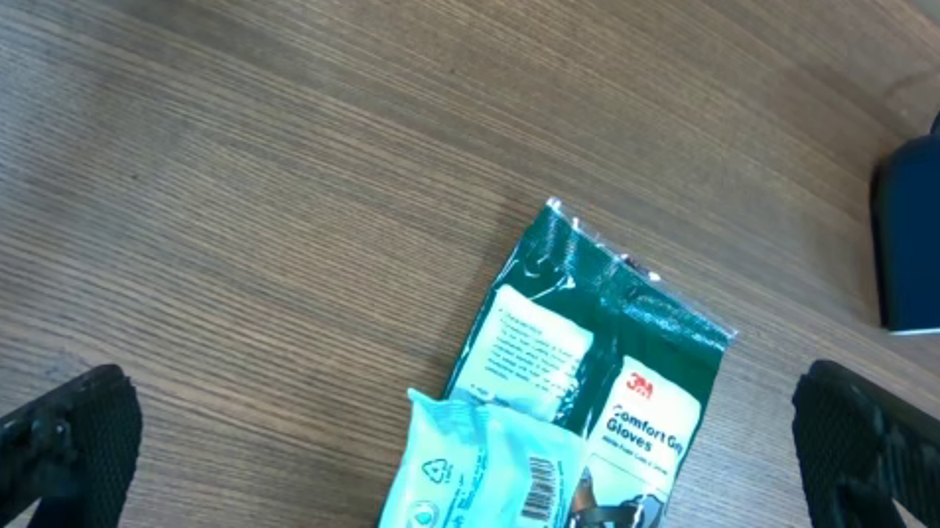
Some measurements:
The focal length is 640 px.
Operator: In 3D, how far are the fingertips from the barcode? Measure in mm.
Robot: 192mm.
